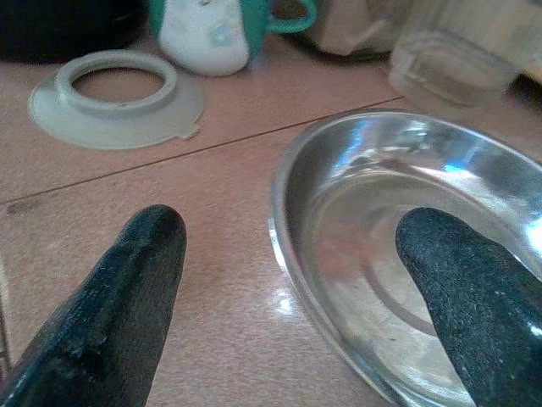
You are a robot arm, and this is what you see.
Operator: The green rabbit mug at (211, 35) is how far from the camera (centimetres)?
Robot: 21.0 centimetres.
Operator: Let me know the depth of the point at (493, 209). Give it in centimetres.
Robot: 20.1 centimetres.
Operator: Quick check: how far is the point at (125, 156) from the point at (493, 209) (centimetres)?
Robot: 21.4 centimetres.
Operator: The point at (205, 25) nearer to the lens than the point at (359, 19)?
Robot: Yes.
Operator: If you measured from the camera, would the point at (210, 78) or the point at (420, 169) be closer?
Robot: The point at (420, 169).
